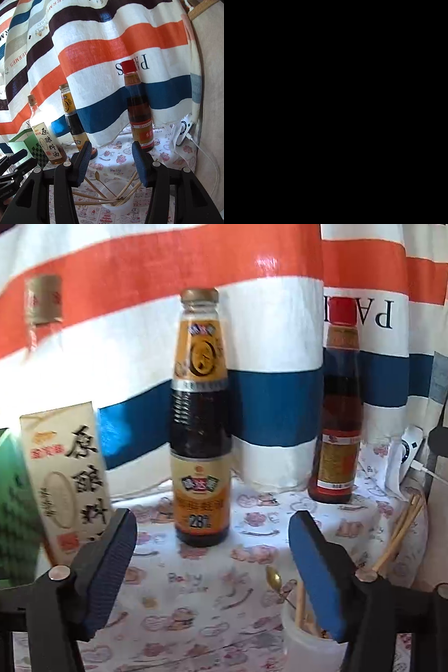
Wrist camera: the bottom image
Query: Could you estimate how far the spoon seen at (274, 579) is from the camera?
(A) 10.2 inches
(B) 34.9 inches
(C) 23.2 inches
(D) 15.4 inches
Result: (A)
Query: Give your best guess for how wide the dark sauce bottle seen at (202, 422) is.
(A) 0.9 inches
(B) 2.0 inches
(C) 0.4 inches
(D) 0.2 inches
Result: (B)
